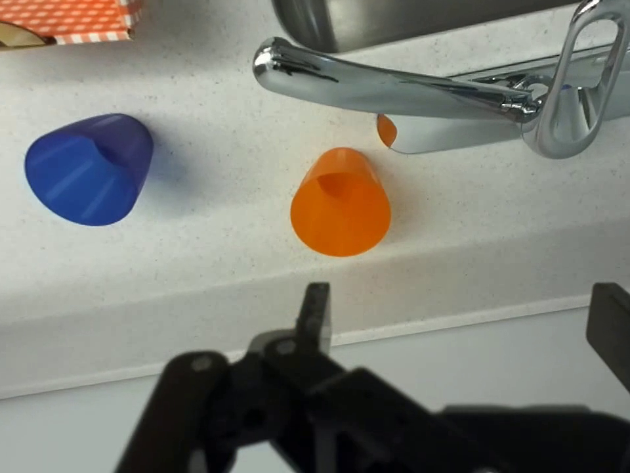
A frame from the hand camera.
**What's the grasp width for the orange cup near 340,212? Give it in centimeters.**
The orange cup near 340,212: about 7.9 centimeters.

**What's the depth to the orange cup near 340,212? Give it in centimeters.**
Roughly 42.4 centimeters.

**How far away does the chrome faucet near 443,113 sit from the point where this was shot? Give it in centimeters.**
Roughly 31.3 centimeters.

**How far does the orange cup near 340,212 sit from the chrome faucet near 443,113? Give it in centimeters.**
My estimate is 14.5 centimeters.

